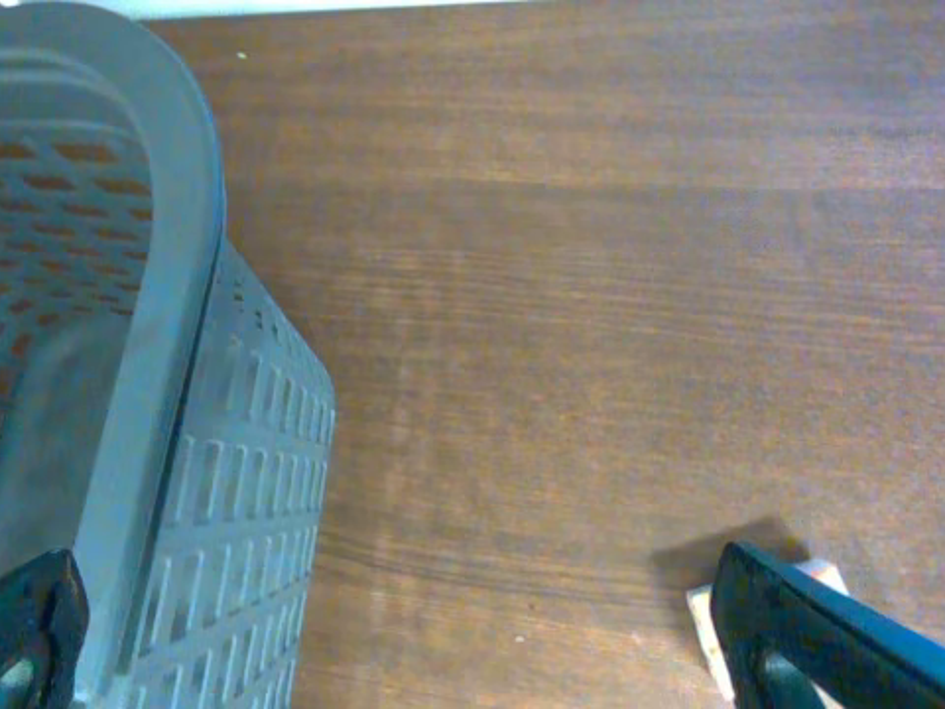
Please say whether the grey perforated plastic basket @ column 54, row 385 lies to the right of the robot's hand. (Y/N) N
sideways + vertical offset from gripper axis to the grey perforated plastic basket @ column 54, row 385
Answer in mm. left by 246 and down by 142
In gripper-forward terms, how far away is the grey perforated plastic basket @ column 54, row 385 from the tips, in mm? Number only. 320
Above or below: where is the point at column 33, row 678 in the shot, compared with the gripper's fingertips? below
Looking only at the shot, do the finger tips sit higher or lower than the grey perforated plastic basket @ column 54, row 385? lower
